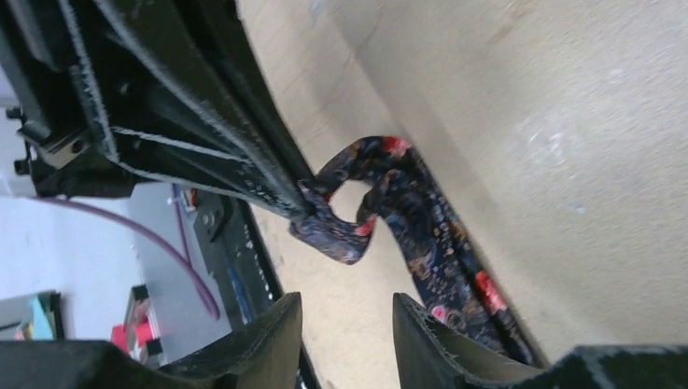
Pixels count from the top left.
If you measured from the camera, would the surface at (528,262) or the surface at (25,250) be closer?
surface at (528,262)

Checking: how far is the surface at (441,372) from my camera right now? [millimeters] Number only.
71

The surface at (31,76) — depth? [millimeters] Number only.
131

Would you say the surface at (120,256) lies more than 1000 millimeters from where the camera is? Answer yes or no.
Yes.

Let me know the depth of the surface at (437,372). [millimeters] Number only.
72

